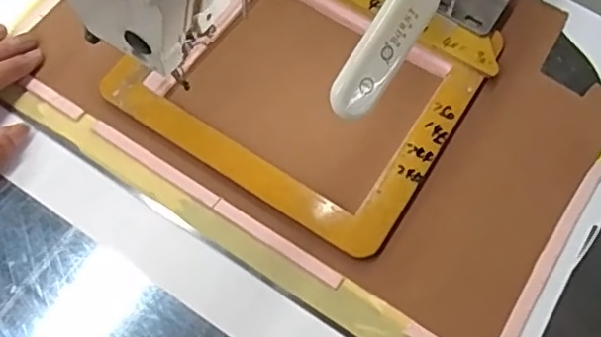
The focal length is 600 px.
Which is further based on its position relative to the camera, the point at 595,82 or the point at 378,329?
the point at 595,82

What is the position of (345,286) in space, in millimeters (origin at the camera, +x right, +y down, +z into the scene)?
(30, 78, 400)

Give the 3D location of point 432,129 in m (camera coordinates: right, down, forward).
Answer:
(0.098, -0.029, 0.442)

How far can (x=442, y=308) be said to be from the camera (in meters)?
0.396

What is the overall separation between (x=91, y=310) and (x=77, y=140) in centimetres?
12.3

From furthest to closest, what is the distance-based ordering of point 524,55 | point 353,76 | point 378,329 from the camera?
point 524,55 → point 378,329 → point 353,76

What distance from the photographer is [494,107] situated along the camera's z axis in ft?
1.488

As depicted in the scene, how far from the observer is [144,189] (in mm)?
422

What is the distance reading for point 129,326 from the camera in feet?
1.283

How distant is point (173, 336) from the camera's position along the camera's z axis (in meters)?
0.388

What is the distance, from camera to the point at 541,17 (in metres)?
0.487

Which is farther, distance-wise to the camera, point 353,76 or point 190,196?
point 190,196

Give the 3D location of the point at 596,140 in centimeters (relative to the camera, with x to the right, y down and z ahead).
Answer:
(22.2, -2.1, 44.4)

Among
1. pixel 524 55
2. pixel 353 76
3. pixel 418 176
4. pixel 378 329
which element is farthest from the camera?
pixel 524 55

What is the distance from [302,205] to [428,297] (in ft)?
0.343

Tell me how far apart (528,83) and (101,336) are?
357 mm

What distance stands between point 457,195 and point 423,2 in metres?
0.153

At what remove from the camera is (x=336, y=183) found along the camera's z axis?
423mm

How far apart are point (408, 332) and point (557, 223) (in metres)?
0.134

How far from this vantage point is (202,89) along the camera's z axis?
452 millimetres

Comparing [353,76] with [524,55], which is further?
[524,55]

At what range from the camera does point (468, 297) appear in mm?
399

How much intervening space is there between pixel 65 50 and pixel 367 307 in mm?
299
